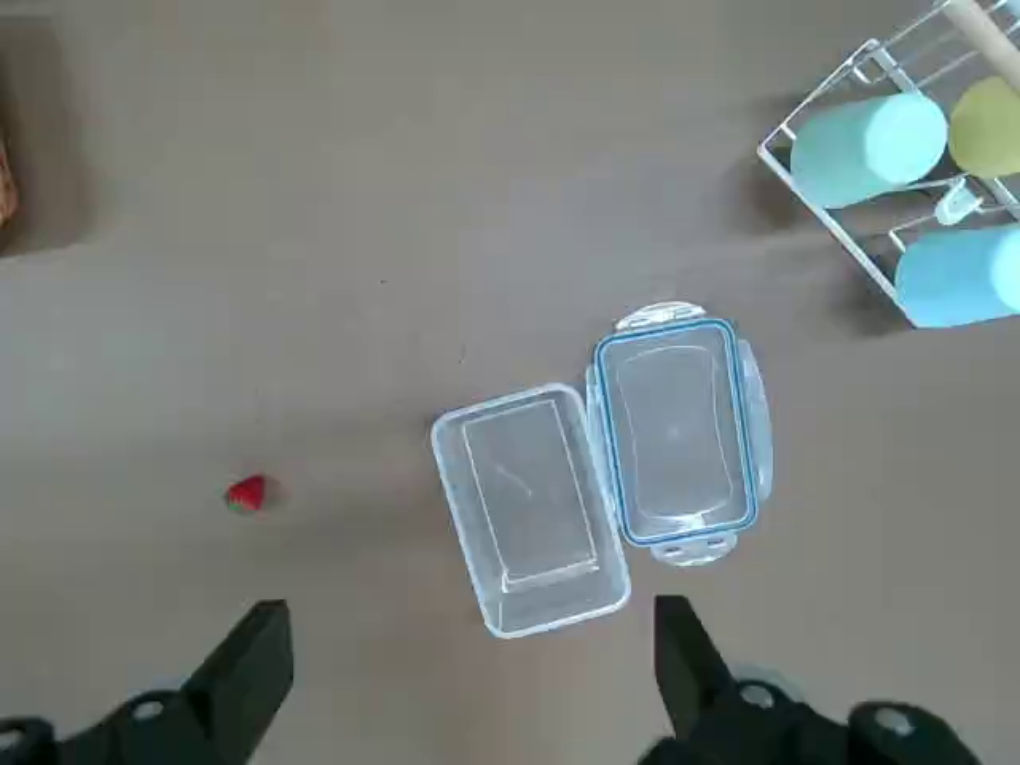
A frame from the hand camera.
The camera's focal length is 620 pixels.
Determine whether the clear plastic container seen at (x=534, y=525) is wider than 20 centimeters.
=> no
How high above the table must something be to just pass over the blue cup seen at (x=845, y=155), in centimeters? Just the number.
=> 15.5
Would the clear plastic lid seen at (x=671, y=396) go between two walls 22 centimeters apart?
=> yes
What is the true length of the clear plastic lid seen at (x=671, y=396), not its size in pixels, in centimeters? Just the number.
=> 20.0
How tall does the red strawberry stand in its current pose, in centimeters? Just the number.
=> 2.0
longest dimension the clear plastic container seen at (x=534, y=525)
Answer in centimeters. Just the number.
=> 20.7
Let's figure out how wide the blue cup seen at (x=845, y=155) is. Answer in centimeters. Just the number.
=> 6.5
